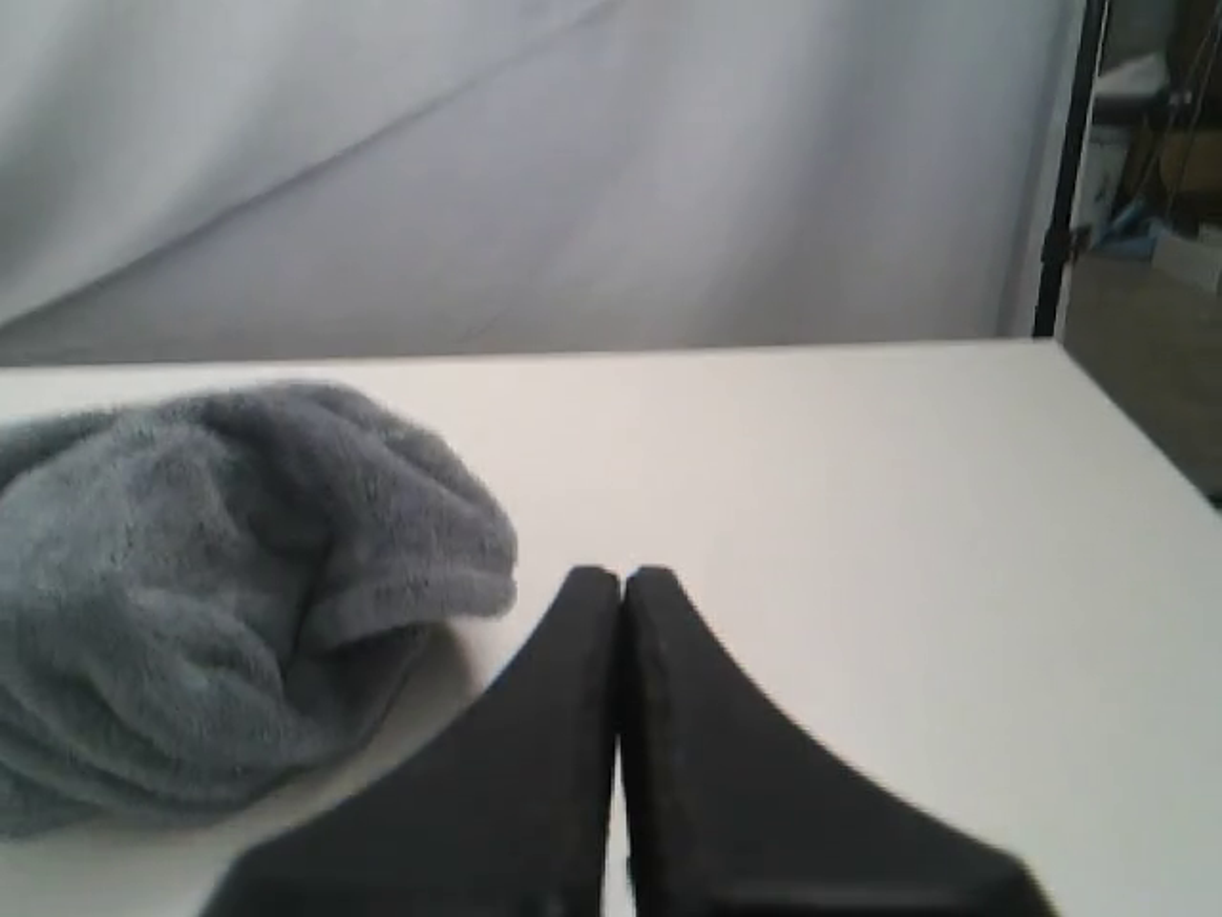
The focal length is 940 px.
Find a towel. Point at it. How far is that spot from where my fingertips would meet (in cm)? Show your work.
Where the fingertips would meet: pixel (621, 684), depth: about 12.0 cm
Towel: pixel (212, 575), depth: about 33.7 cm
Ahead = object depth - fingertip depth = 33.7 - 12.0 = 21.7 cm
Right of the fingertips: about -14.2 cm
Down from the fingertips: about 2.2 cm
Total distance = sqrt(ahead^2 + right^2 + down^2) = sqrt(21.7^2 + (-14.2)^2 + 2.2^2) = 26.0 cm
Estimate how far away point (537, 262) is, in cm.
121.6
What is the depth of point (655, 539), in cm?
50.4
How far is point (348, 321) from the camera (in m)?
1.243
